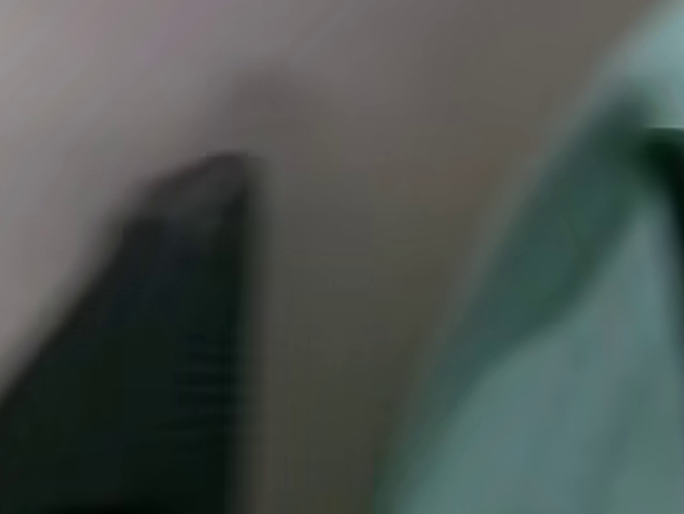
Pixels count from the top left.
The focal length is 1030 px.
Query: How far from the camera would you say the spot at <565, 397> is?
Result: 96 millimetres
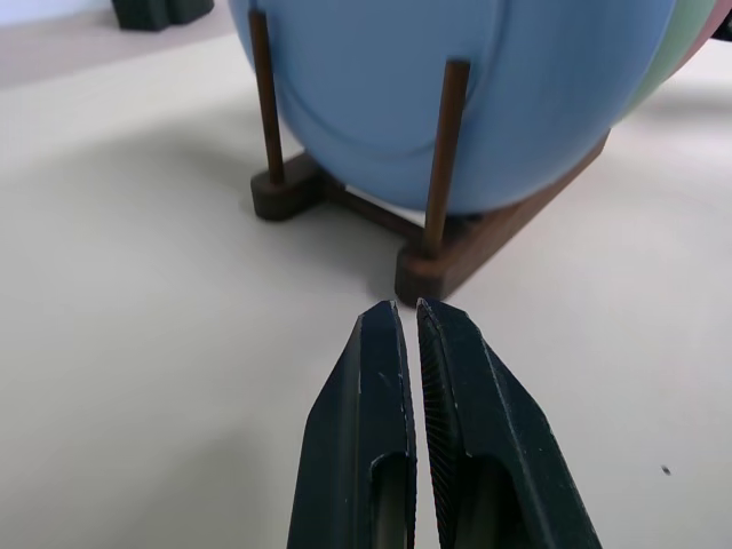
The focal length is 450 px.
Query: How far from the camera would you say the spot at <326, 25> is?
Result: 168 millimetres
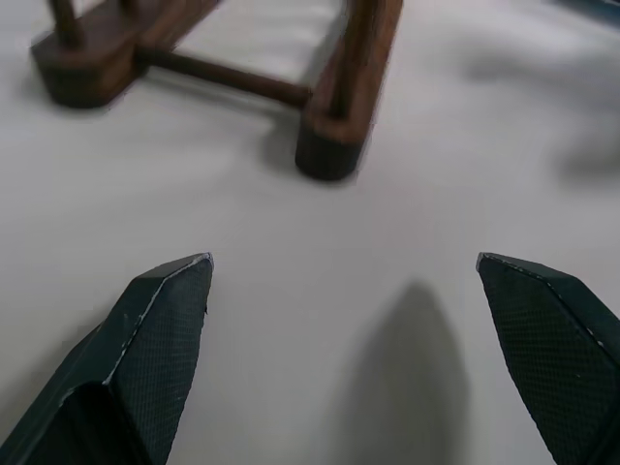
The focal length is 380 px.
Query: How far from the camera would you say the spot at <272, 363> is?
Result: 99 millimetres
